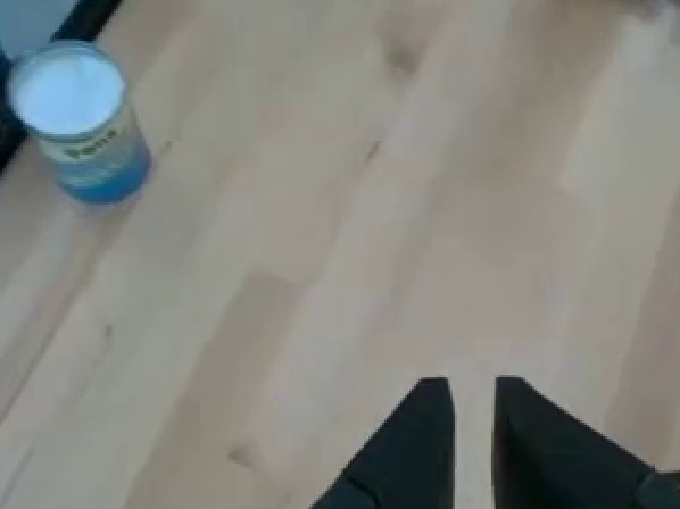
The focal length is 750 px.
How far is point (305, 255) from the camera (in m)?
0.545
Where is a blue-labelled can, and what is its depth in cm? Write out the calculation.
Location: (64, 87)
Opposite edges: (44, 49), (124, 197)
Apparent span = sqrt((124 - 44)^2 + (197 - 49)^2) = 168 px
Real span: about 11.0 cm
Distance from the camera = focal length * real span / apparent span = 750 * 11.0 / 168 = 49.1 cm
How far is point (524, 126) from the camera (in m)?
0.609
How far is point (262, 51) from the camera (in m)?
0.595
